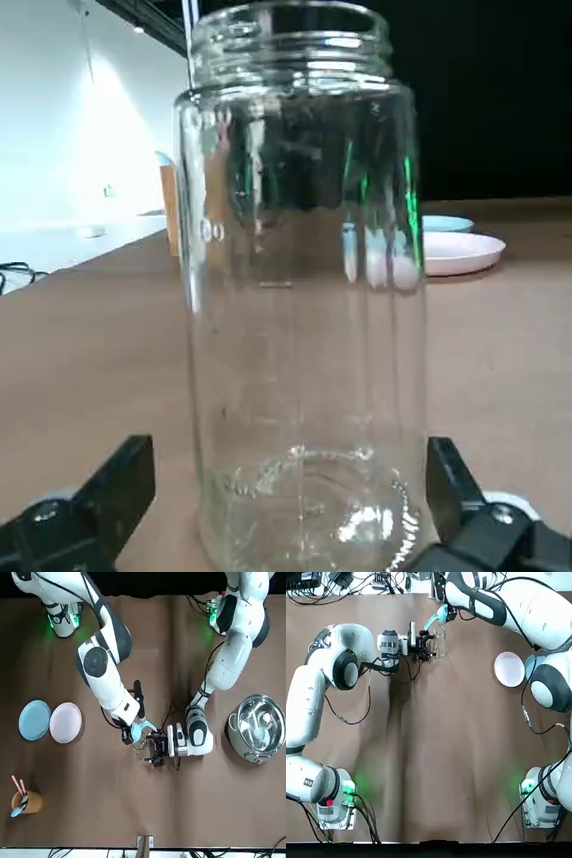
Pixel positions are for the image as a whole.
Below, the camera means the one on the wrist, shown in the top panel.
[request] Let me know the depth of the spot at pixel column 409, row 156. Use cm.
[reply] Looks like 13.0 centimetres.
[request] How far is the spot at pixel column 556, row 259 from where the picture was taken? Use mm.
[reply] The camera is 533 millimetres from the spot at pixel column 556, row 259.
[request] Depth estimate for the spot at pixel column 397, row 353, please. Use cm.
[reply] I'd estimate 19.6 centimetres.
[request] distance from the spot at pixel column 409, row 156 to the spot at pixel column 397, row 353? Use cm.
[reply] Roughly 9.4 centimetres.
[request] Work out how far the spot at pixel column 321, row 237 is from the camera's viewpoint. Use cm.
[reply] 12.6 centimetres, roughly.
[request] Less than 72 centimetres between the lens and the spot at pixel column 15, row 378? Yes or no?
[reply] yes
